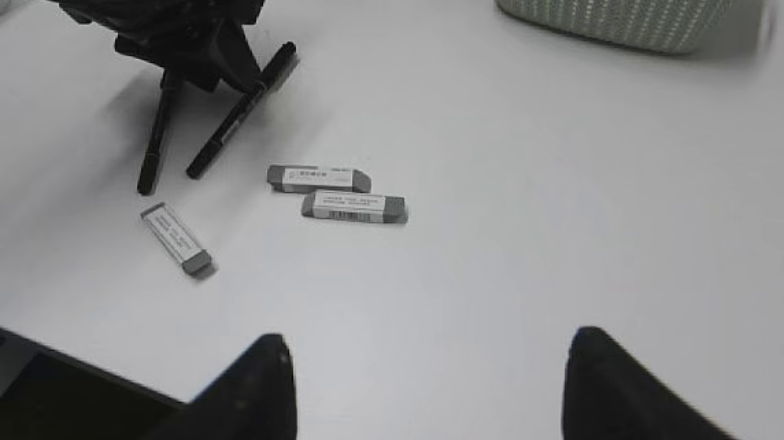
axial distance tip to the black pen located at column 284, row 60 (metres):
0.40
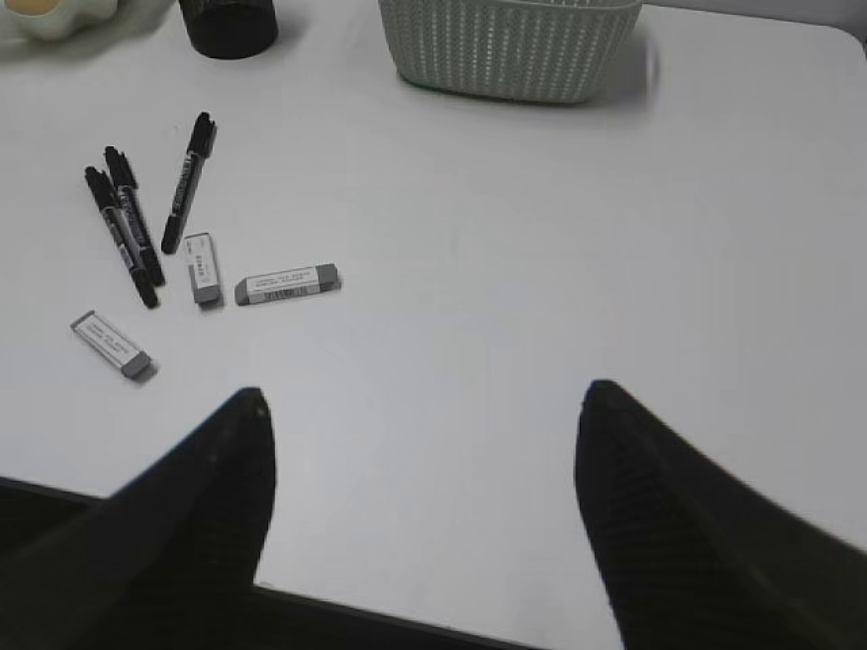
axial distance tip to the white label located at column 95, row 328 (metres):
0.25
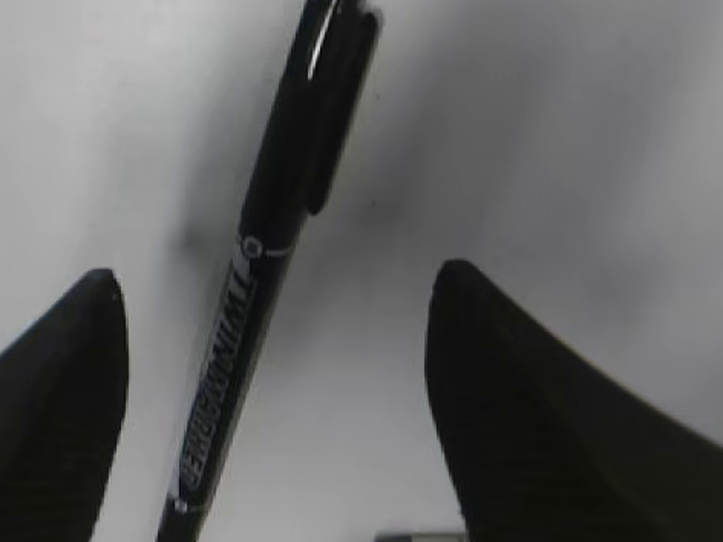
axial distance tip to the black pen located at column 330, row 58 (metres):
0.02
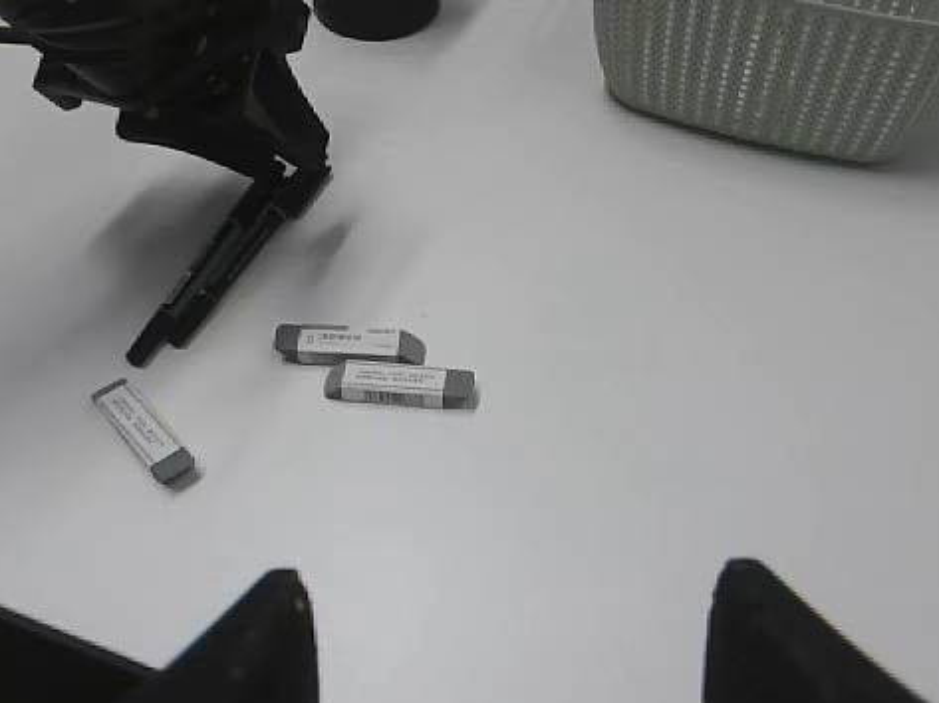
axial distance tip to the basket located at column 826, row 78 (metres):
0.40
